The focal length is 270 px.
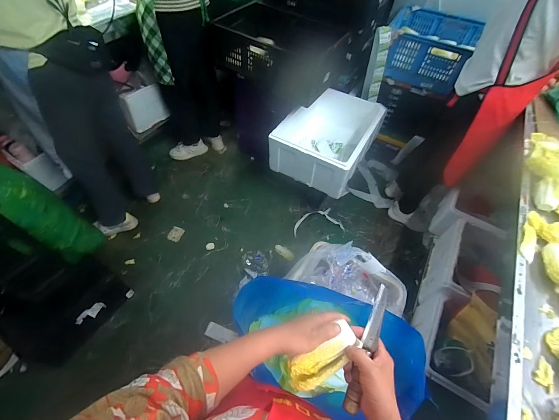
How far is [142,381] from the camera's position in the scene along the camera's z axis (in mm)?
318

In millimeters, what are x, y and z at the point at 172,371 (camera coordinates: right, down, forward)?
(-138, 208, 342)

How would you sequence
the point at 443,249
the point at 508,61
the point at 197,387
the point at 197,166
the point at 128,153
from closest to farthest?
the point at 197,387 → the point at 508,61 → the point at 443,249 → the point at 128,153 → the point at 197,166

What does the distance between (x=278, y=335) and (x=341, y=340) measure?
0.112m

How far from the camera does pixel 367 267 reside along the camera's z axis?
1128mm

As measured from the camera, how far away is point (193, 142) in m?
1.802

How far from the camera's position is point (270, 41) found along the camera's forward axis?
150.5cm

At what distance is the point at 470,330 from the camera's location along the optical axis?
0.857 m

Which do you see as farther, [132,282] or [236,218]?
[236,218]

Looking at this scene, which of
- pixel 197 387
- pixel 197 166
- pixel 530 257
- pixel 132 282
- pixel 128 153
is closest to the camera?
pixel 197 387

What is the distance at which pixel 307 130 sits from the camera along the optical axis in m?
1.485

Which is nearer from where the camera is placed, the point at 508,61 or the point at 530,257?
the point at 530,257

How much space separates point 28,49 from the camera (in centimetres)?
81.5

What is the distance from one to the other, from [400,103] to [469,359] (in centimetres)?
138.3

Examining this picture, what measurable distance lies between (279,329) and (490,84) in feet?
3.504

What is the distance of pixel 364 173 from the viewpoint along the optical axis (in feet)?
5.878

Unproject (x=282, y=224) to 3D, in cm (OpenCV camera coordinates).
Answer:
(1.8, 9.0, 161.5)

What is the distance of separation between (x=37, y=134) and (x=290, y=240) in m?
1.201

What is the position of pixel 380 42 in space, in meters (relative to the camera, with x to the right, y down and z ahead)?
(0.495, -0.815, 1.299)

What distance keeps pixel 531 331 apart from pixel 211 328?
1.138 metres

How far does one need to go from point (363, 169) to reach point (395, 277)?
0.899 metres

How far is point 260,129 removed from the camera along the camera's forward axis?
1676mm

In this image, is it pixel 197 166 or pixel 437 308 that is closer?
pixel 437 308
